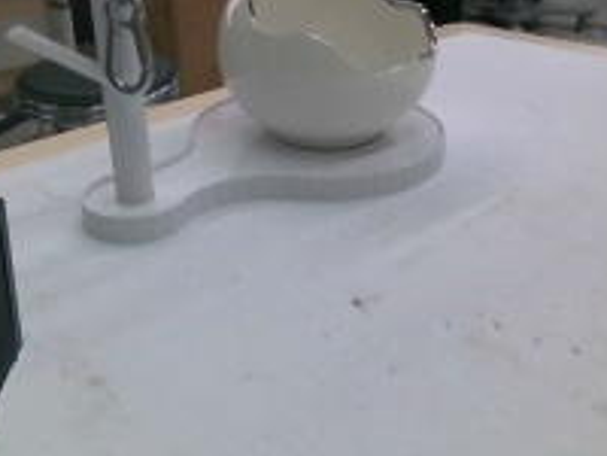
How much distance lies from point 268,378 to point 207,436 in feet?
0.114

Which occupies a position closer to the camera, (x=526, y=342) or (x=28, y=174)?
(x=526, y=342)

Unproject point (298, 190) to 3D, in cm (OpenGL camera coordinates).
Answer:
(-0.3, 2.2, -37.7)

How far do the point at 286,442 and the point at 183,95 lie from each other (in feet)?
7.240

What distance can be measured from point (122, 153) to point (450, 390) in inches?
7.62

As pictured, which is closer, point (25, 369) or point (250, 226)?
point (25, 369)

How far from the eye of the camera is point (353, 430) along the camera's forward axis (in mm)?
230

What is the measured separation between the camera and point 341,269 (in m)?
0.317

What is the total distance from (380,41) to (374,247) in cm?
17.3

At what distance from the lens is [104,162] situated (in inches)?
16.50

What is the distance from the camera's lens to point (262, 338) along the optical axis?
0.888 feet

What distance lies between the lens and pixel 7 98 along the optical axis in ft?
7.418

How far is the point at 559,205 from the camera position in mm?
383

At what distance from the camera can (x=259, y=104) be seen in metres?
0.387

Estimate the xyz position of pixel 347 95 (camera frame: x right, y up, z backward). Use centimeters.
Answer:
(2.4, 7.5, -37.0)

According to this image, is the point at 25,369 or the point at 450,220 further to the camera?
the point at 450,220

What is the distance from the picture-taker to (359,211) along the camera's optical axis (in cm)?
36.9

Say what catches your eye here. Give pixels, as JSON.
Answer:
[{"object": "metal ring", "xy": [125, 41]}]
